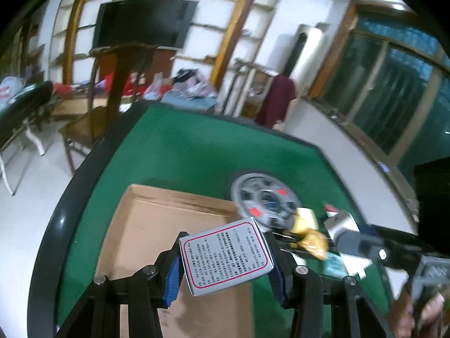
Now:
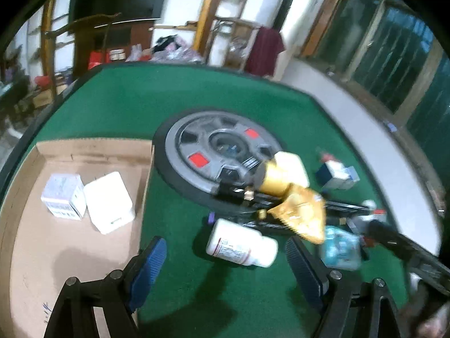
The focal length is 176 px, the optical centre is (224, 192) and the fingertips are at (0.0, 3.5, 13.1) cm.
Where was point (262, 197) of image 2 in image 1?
[292, 235]
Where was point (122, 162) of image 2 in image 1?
[210, 211]
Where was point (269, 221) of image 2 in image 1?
[295, 249]
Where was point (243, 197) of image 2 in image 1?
[282, 236]
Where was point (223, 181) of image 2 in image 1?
[271, 227]
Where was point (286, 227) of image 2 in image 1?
[304, 252]
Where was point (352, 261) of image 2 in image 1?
[341, 272]
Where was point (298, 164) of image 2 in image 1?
[311, 215]
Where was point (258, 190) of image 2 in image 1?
[290, 232]
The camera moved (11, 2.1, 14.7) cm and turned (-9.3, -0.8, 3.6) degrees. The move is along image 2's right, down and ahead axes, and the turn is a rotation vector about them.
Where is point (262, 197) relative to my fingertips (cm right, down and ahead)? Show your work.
In image 1: (292, 235)
Lens distortion: too large to triangulate
Depth ≈ 20.3 cm
Right of the camera = (x - centre x) · depth / focal length = (262 - 224) · 20.3 / 176 = 4.4 cm
Down from the camera = (y - centre y) · depth / focal length = (197 - 192) · 20.3 / 176 = 0.6 cm
From the fingertips = (right, down, depth) - fingertips = (4.4, 0.6, 20.3) - (0.0, 3.5, 13.1) = (4.4, -2.9, 7.2) cm
If I closed now, would that point be between the fingertips? no
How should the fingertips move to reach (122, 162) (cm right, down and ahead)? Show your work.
In image 1: (210, 211)
Lens distortion: too large to triangulate
Depth ≈ 19.6 cm
Right of the camera ≈ -13.2 cm
Down from the camera ≈ -3.9 cm
From the fingertips = (right, down, depth) - fingertips = (-13.2, -3.9, 19.6) - (0.0, 3.5, 13.1) = (-13.2, -7.4, 6.5) cm
If I closed now, would that point be between the fingertips? no
